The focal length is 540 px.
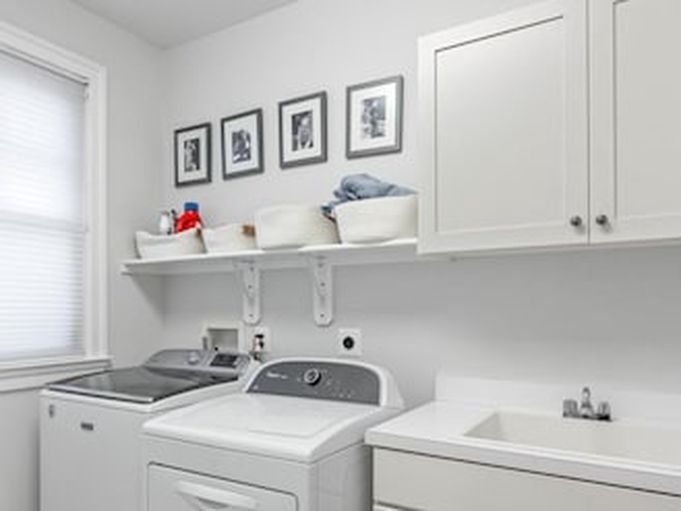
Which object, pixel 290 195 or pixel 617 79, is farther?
pixel 290 195

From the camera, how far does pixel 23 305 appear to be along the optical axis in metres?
2.17

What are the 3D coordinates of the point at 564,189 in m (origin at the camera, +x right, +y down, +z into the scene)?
(0.62, -0.18, 1.56)

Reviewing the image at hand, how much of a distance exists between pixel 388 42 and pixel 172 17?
1.08 m

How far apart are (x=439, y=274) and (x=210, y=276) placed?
118cm

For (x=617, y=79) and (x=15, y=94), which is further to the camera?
(x=15, y=94)

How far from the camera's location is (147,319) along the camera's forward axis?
2.70 metres

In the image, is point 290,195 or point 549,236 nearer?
point 549,236

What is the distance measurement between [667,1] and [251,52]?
1744mm

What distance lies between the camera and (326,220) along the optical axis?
2092mm

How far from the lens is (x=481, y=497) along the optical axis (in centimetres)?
134

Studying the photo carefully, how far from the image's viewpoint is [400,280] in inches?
84.8

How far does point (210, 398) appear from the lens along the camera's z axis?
2.00 m

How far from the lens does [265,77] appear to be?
102 inches

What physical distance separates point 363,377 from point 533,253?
732 mm

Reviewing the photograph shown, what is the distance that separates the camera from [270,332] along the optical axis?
95.3 inches

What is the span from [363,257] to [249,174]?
77 centimetres

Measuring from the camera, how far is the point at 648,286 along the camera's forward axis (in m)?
1.75

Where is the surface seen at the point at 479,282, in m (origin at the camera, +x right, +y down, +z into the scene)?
(0.51, 0.11, 2.01)

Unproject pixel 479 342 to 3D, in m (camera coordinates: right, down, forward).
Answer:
(0.51, 0.33, 1.98)

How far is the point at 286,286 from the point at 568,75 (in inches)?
53.8
